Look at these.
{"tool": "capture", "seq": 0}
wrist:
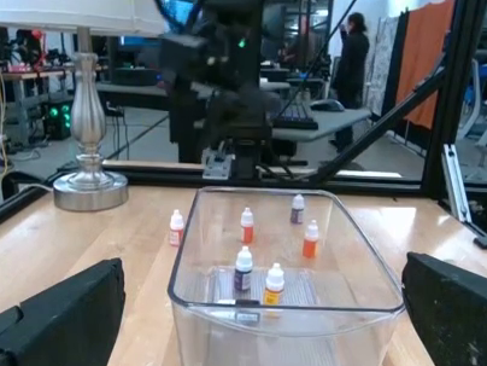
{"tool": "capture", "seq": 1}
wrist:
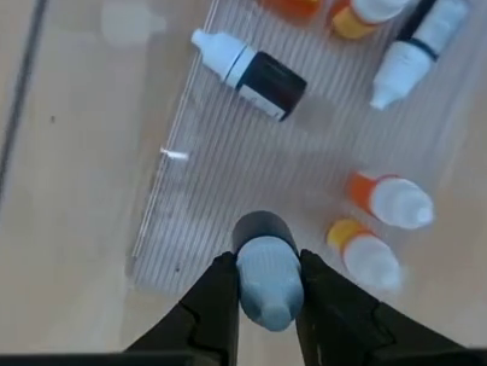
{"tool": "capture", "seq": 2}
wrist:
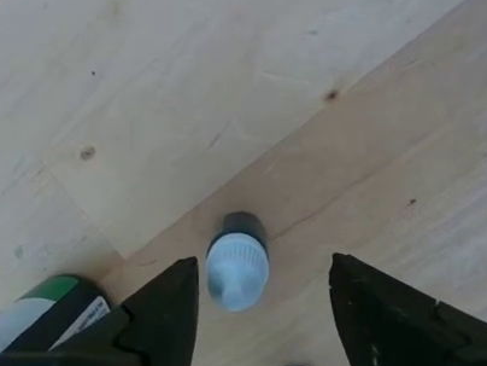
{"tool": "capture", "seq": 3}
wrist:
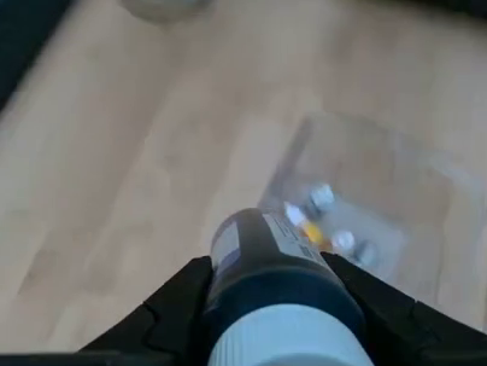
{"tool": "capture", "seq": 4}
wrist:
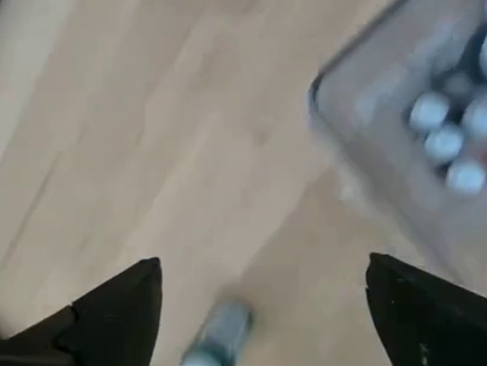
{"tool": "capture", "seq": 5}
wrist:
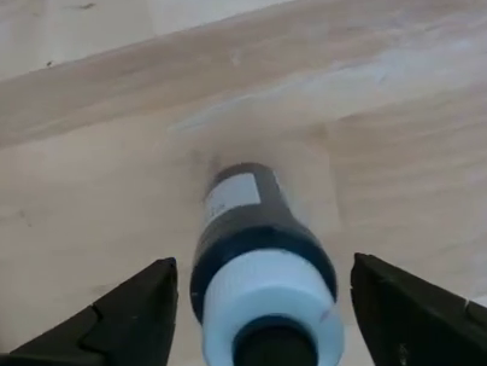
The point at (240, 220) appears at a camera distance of 3.8 inches.
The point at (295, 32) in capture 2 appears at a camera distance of 5.0 inches.
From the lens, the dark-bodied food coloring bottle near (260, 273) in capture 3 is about 2.9 inches away.
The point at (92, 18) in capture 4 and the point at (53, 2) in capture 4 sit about 1.5 inches from each other.
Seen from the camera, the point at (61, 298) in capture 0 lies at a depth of 3.0 inches.
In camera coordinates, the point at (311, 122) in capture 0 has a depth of 42.1 inches.
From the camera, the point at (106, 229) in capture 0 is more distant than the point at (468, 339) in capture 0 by 19.1 inches.
